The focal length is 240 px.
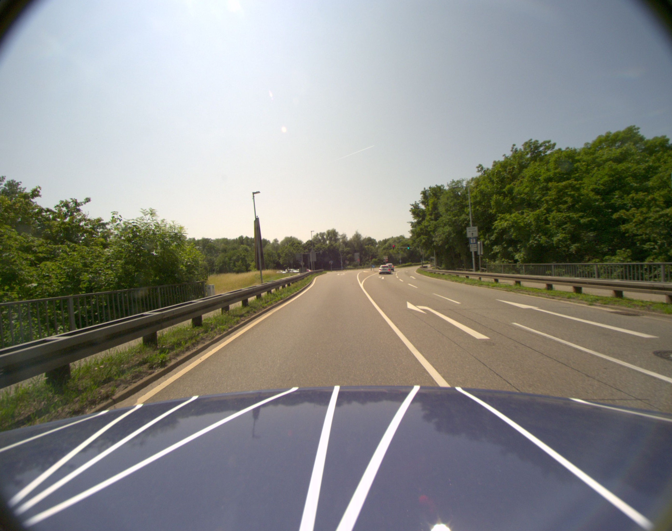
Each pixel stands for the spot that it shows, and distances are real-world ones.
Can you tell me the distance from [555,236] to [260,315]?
56.5 ft

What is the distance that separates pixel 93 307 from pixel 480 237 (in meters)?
30.7

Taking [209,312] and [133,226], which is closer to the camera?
[209,312]

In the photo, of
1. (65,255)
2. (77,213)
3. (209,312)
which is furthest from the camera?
(77,213)

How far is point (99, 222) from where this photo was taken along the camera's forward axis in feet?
31.8

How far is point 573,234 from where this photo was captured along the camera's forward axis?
50.1ft

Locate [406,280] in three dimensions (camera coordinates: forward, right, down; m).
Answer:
(23.60, 6.92, 1.23)

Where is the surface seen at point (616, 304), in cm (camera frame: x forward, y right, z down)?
(727, 861, 112)

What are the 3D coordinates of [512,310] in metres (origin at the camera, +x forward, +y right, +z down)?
(7.96, 5.92, 1.43)

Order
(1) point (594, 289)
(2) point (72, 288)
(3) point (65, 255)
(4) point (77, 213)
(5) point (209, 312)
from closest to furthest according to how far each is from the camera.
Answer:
(5) point (209, 312)
(2) point (72, 288)
(3) point (65, 255)
(1) point (594, 289)
(4) point (77, 213)

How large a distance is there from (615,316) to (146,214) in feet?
49.8

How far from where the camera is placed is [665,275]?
995 centimetres

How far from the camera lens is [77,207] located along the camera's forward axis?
34.1 feet

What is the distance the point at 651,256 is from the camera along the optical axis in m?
12.3

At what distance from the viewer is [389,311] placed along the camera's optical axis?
8385mm

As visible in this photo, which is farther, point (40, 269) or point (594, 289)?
point (594, 289)

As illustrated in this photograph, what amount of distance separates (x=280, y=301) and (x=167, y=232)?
196 inches

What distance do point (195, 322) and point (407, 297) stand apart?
9.52 m

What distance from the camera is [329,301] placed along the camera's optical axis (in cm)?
1095

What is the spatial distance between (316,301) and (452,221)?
20657mm

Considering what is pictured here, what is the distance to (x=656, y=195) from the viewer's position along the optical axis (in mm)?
12986

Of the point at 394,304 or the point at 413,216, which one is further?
the point at 413,216

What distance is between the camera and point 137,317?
7276mm
